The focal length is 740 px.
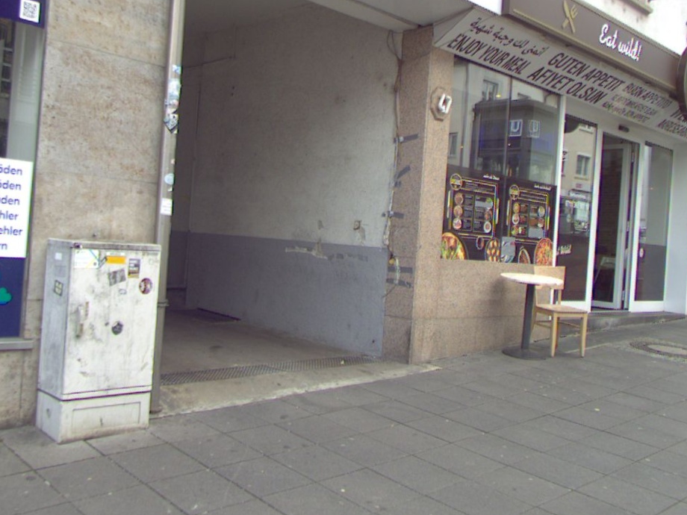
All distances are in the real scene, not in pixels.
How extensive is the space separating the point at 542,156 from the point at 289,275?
3.23m

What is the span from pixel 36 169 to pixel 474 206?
14.6 feet

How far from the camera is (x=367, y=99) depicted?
7.24 metres

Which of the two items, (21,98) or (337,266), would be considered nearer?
(21,98)

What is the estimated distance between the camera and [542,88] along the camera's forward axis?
8.79 meters

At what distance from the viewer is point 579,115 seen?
10.0 m

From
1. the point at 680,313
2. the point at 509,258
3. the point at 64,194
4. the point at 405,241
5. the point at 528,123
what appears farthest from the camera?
the point at 680,313

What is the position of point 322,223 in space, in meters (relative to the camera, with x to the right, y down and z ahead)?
(-0.22, -0.33, 7.64)

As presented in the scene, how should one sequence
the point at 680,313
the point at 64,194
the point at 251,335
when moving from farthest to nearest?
the point at 680,313
the point at 251,335
the point at 64,194

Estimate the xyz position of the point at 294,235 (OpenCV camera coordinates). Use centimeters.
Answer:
(-53, -23, 789)

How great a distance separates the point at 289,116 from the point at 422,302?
2.55 meters

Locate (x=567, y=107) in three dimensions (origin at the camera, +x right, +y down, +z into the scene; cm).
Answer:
(268, -175, 927)

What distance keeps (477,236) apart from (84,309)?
14.5ft

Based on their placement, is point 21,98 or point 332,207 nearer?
point 21,98

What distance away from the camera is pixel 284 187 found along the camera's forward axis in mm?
8035

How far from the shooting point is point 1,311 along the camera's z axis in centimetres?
405

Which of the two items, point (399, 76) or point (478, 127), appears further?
point (478, 127)

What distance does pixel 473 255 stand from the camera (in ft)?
24.5

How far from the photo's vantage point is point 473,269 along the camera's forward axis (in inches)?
293

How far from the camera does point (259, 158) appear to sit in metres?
8.32

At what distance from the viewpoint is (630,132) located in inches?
414

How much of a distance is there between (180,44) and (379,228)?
312cm

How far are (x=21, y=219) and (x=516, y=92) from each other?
663 centimetres
